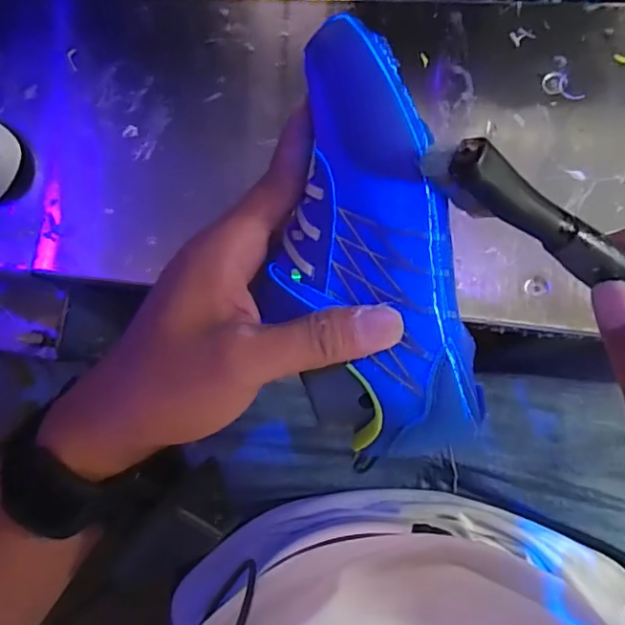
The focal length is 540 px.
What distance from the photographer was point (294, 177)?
0.230 meters

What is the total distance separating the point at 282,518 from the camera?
46.3cm

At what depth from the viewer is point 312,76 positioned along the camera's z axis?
0.690 ft

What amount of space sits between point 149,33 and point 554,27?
314 millimetres

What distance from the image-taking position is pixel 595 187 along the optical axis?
1.255 feet

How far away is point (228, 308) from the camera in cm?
21.0

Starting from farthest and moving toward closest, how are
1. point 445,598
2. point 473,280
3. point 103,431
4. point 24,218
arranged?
1. point 24,218
2. point 473,280
3. point 445,598
4. point 103,431

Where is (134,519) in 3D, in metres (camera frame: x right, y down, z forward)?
(-0.078, 0.089, 0.237)

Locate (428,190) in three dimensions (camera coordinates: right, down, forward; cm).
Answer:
(4.2, -4.5, 19.6)

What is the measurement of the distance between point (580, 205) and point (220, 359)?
0.993 feet

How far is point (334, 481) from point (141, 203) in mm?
299

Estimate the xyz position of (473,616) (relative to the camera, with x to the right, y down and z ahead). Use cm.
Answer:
(9.2, 17.5, 32.4)

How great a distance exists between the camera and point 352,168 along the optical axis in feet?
0.684

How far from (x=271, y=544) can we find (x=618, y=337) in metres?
0.344

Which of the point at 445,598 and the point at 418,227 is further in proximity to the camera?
the point at 445,598

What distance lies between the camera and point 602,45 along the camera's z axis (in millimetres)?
391

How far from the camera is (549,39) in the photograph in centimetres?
39.6

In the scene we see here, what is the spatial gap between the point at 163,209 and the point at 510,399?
13.65 inches

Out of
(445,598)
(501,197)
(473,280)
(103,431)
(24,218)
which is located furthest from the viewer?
(24,218)

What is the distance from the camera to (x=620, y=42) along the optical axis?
391mm

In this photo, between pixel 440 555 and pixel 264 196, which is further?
pixel 440 555

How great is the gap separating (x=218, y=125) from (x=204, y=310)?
26.0 cm

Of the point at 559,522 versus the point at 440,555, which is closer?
the point at 440,555
